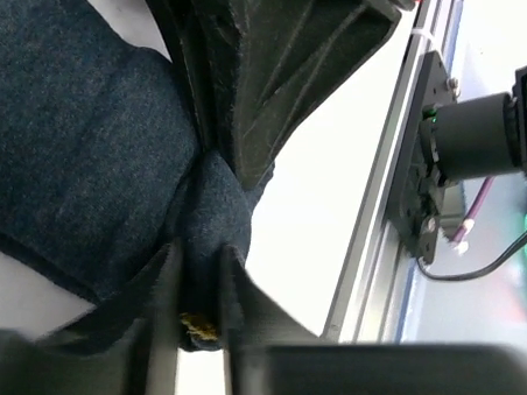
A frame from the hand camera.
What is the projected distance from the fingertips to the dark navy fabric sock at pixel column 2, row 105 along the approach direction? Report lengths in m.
about 0.017 metres
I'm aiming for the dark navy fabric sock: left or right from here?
left
